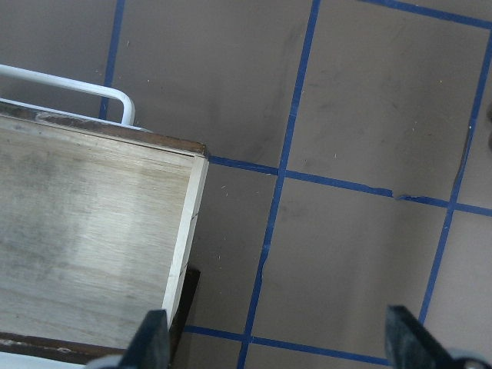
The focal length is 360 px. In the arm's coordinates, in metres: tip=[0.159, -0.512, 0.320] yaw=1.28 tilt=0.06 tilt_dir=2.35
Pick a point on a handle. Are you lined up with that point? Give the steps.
Handle: pixel (9, 71)
Where the gripper would land: (251, 216)
Offset right in the image ~ -0.216 m
Offset up in the image ~ 0.158 m
Image right, in the arm's axes = (cos(yaw), sin(yaw)) = (cos(1.28), sin(1.28)) = (0.287, 0.958)
Image up, in the arm's axes = (-sin(yaw), cos(yaw)) = (-0.958, 0.287)
Move = offset right * image right + offset up * image up = -0.216 * (0.287, 0.958) + 0.158 * (-0.958, 0.287) = (-0.213, -0.162) m
New position = tip + move = (0.159, -0.512) + (-0.213, -0.162) = (-0.054, -0.674) m
Length of the move = sqrt((-0.213)**2 + (-0.162)**2) = 0.268 m
Lined up (within 0.02 m)? 0.268 >= 0.02, so no
